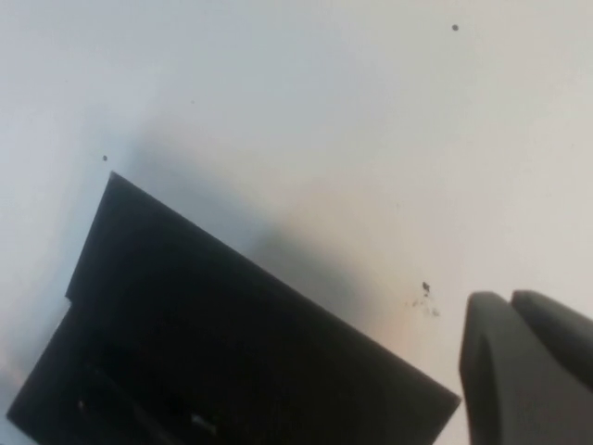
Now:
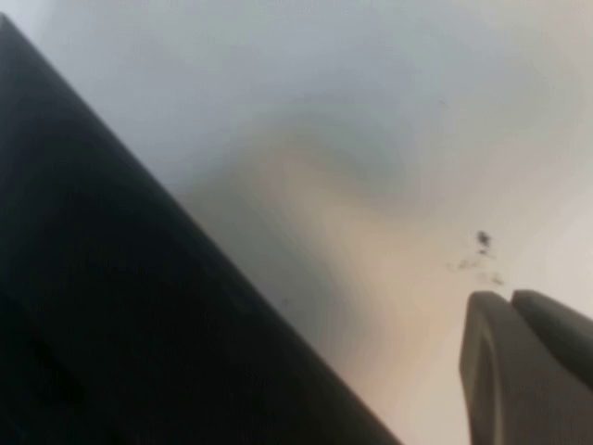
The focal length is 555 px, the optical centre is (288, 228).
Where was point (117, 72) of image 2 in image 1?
[191, 185]
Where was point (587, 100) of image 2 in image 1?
[477, 210]
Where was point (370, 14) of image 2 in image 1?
[352, 157]
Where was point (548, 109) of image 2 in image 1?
[455, 215]
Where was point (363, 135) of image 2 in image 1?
[348, 227]
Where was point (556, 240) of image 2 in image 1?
[464, 291]
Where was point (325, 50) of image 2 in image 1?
[325, 176]
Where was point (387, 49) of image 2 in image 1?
[362, 177]
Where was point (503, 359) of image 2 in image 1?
on the gripper
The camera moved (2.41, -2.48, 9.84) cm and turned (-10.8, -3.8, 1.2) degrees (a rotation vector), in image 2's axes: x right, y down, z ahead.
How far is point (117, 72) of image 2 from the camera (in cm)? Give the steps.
Match in image 1: (191, 185)
Lens distortion: small
Corrected for the turn = (191, 185) rotated by (10.8, 3.8, -1.2) degrees = (224, 80)
Parallax in x = 224 - 117 = 107 px
Pixels from centre = 224 - 288 = -64 px
Depth = (focal length * move right - pixels from centre * move ahead) / parallax = (555 * 2.41 - (-64) * 9.84) / 107 = (1337.55 - (-629.76)) / 107 = 1967.31 / 107 = 18.4 cm
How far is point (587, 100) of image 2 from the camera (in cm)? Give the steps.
Match in image 1: (477, 210)
Lens distortion: small
Corrected for the turn = (477, 210) rotated by (10.8, 3.8, -1.2) degrees = (523, 97)
Parallax in x = 523 - 587 = -64 px
Pixels from centre = 523 - 288 = 235 px
Depth = (focal length * move right - pixels from centre * move ahead) / parallax = (555 * 2.41 - 235 * 9.84) / (-64) = (1337.55 - 2312.4) / (-64) = -974.85 / (-64) = 15.2 cm
